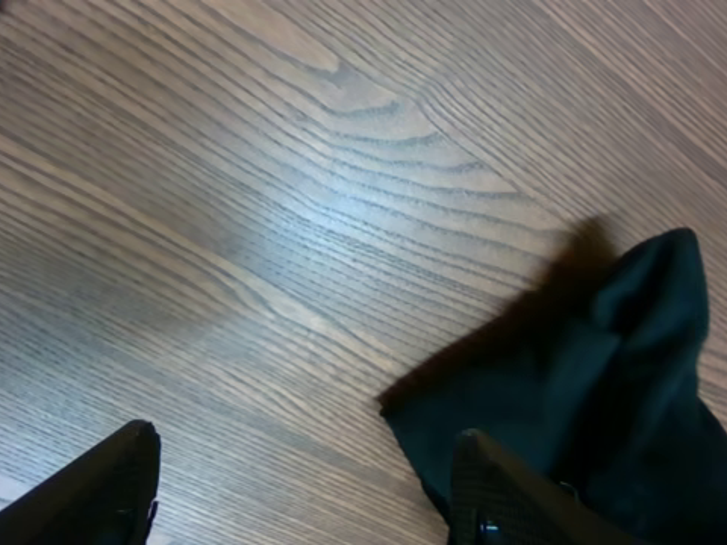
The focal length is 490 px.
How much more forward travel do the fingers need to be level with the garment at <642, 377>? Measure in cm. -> 14.4 centimetres.
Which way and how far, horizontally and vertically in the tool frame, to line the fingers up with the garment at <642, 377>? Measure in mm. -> Right 182 millimetres and down 96 millimetres.
